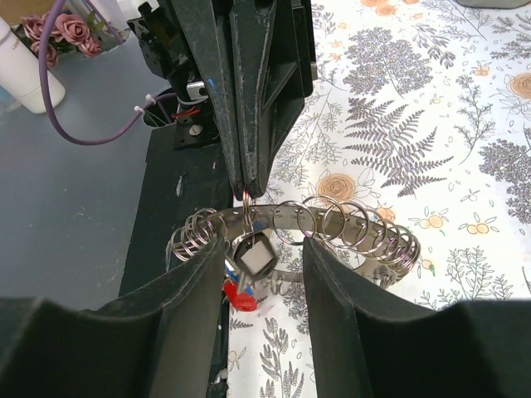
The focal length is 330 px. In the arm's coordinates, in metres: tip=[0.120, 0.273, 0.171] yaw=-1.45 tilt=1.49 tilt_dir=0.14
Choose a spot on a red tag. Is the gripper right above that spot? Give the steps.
Red tag: pixel (246, 306)
Where the gripper would land: (313, 329)
Gap right in the image: about -0.054 m
Gap up in the image: about 0.019 m
Image right, in the arm's axes = (cos(yaw), sin(yaw)) = (cos(-1.45), sin(-1.45)) = (0.121, -0.993)
Image up, in the arm's axes = (-sin(yaw), cos(yaw)) = (0.993, 0.121)
Move = gap right * image right + gap up * image up = -0.054 * (0.121, -0.993) + 0.019 * (0.993, 0.121) = (0.012, 0.056) m
Goal = tip + move = (0.120, 0.273) + (0.012, 0.056) = (0.132, 0.329) m
Length of the move = sqrt(0.012^2 + 0.056^2) = 0.057 m
Lined up (within 0.02 m)? 0.057 >= 0.02, so no
